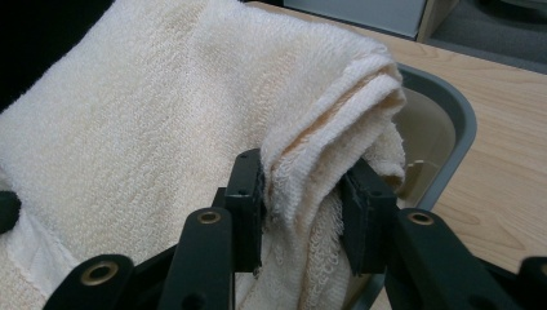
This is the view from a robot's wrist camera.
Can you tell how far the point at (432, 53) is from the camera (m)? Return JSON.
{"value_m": 0.303}
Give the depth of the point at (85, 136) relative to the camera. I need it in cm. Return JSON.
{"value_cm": 12.0}
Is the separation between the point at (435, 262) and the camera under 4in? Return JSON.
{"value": true}
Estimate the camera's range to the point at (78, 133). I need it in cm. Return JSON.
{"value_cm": 12.2}
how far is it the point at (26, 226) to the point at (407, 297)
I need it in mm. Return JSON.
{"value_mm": 157}
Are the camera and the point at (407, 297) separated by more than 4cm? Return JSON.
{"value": true}
